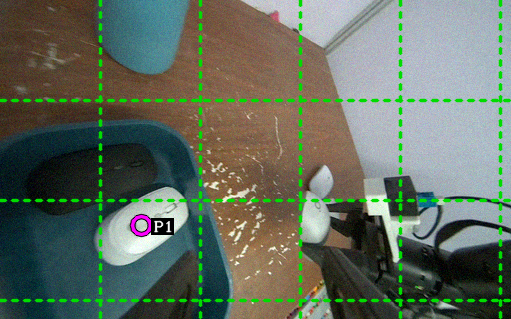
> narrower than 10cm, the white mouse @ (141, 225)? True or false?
true
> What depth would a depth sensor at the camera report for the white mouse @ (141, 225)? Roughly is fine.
about 20cm
